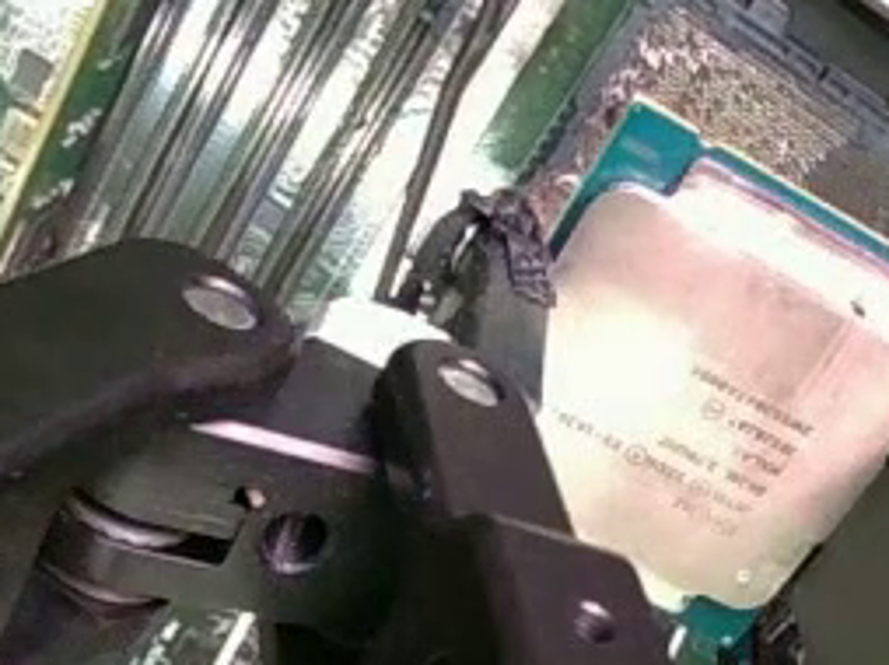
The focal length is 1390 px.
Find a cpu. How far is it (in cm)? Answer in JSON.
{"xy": [747, 372], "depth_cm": 14.9}
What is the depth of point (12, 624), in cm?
9.9
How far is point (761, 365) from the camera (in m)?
0.149
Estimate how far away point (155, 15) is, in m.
0.179
